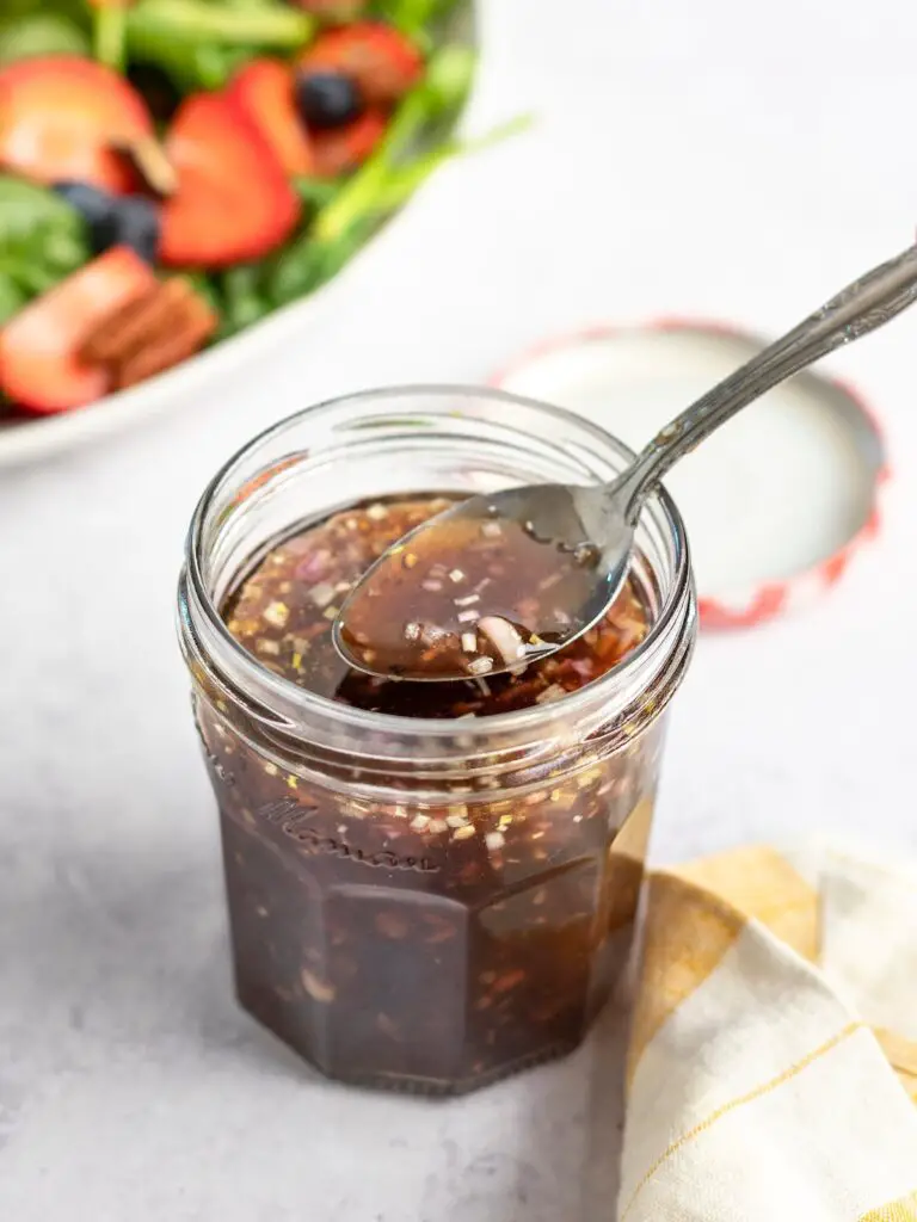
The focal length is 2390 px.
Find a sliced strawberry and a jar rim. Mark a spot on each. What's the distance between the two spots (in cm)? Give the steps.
Sliced strawberry: pixel (222, 189), depth ≈ 55.0 cm
Jar rim: pixel (424, 723), depth ≈ 35.0 cm
Offset across the image ≈ 12.4 cm
Depth offset = 55.0 - 35.0 = 20.0 cm
Distance = √(offset across the image² + depth offset²) = √(12.4² + 20.0²) = 23.5 cm
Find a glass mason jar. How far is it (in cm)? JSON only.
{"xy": [428, 813], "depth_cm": 36.0}
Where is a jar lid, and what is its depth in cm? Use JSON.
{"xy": [737, 474], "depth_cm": 48.6}
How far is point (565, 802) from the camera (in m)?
0.366
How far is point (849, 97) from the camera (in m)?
0.622
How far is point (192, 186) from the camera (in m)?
0.551
